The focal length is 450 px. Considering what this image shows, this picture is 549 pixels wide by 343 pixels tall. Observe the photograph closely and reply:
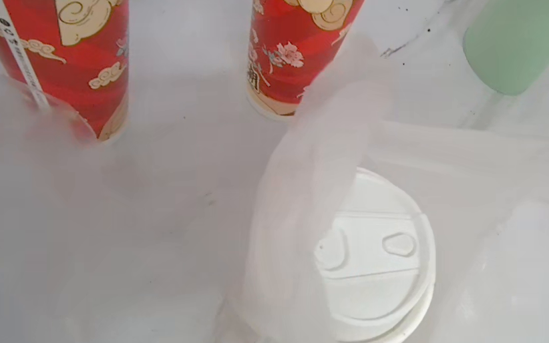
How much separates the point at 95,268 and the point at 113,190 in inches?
2.25

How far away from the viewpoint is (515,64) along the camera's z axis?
482 mm

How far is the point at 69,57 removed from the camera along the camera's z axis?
0.299 metres

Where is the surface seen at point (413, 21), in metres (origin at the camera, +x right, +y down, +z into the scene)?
(0.168, -0.169, 0.540)

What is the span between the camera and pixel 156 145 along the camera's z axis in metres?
0.405

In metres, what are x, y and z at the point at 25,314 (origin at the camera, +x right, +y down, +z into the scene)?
(-0.151, 0.089, 0.335)

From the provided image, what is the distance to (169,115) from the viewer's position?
0.419 meters

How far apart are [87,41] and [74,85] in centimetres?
3.8

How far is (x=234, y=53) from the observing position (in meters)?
0.461

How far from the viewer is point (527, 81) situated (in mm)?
504

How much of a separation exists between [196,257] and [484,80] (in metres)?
0.381

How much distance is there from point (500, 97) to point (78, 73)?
437 mm

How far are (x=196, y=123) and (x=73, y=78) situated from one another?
115 millimetres

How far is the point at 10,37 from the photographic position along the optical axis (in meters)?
0.288

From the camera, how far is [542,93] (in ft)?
1.778

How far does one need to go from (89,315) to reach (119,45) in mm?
165

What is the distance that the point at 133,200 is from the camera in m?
0.381

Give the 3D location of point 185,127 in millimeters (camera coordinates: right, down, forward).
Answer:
(-66, -32, 417)
